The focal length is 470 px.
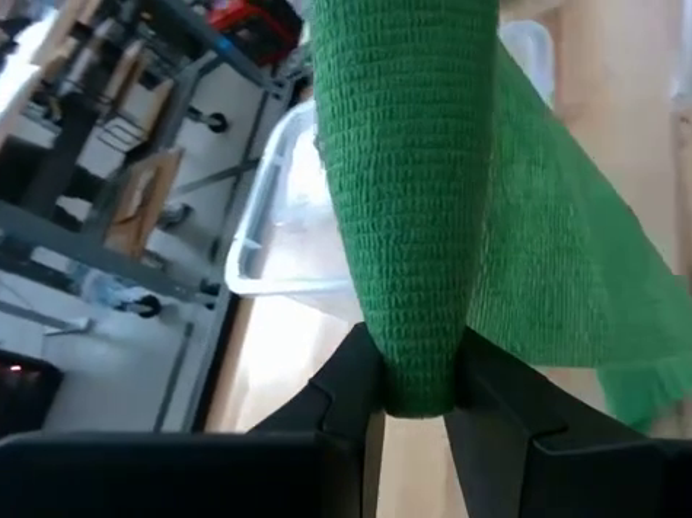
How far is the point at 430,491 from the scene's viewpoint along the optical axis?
1.192 feet

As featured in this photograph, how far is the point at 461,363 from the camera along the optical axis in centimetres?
8.3

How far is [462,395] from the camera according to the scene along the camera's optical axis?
0.082 metres

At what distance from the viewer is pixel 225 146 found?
2842mm

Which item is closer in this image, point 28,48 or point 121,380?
point 28,48

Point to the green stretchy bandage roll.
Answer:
[404, 201]

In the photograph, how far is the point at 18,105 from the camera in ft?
4.819

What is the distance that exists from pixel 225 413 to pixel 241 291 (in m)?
0.249

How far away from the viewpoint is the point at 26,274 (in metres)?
2.013

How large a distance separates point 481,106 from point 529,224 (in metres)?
0.045

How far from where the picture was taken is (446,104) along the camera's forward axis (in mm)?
87

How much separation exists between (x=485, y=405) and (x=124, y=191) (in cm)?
224.9

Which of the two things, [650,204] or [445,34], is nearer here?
[445,34]

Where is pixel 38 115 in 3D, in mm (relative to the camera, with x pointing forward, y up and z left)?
(2166, 649, 1389)

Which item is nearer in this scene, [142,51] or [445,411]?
[445,411]

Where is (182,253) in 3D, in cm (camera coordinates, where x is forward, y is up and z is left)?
(254.6, 2.7, 86.8)

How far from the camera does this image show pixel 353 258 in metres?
0.092

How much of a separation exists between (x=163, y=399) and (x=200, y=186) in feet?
4.045
